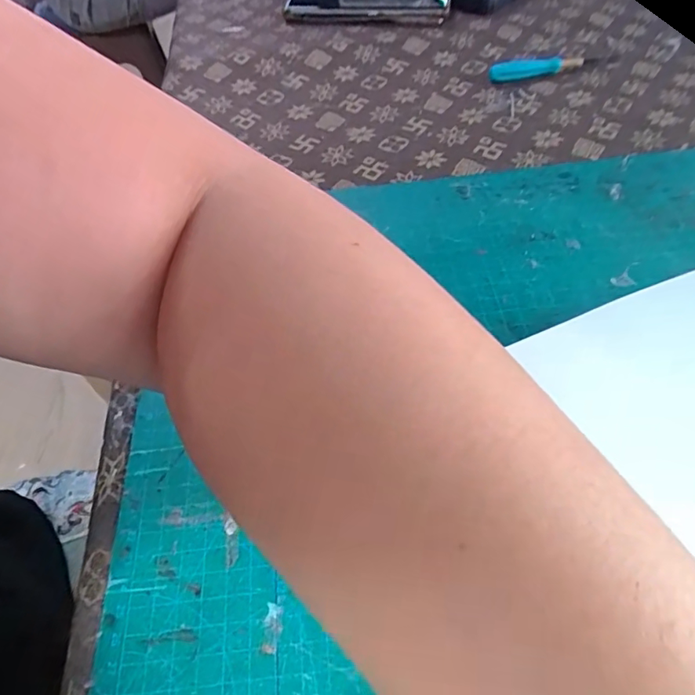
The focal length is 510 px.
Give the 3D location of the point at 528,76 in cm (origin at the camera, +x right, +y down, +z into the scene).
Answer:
(15.2, -22.7, 42.6)

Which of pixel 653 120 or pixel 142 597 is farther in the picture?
pixel 653 120

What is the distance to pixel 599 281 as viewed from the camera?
0.967 feet

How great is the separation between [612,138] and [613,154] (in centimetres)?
2.1

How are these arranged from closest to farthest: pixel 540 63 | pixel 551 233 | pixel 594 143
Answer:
pixel 551 233, pixel 594 143, pixel 540 63

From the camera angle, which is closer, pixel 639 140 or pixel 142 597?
pixel 142 597

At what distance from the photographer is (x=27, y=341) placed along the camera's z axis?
0.14 m

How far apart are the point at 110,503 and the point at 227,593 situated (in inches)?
2.85

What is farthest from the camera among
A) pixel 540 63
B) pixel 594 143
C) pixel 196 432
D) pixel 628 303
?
pixel 540 63

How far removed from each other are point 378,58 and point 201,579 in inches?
17.73

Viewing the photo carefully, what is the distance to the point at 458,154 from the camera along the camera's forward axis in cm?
37.6

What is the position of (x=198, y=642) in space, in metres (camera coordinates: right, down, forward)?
(-0.058, 0.114, 0.197)

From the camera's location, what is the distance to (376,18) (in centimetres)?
49.7

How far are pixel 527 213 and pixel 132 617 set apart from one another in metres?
0.31

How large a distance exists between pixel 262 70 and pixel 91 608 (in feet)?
1.47

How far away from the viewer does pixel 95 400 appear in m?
1.18

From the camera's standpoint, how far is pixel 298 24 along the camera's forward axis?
0.51 metres

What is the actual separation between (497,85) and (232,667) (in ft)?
1.46

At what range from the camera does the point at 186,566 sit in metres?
0.21

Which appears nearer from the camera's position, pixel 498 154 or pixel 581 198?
pixel 581 198

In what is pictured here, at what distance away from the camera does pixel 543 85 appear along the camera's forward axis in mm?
423

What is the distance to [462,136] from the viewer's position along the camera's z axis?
1.278 feet

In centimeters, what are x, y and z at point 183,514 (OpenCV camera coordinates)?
(-7.3, 7.4, 22.6)
